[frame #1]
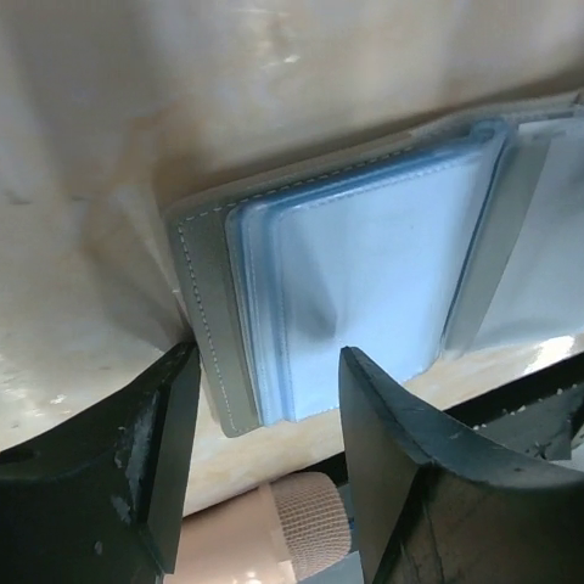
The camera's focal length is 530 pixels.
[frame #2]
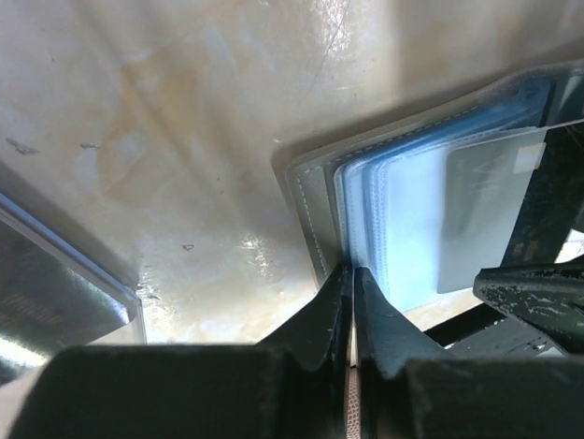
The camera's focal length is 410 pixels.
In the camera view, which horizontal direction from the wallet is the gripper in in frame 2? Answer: left
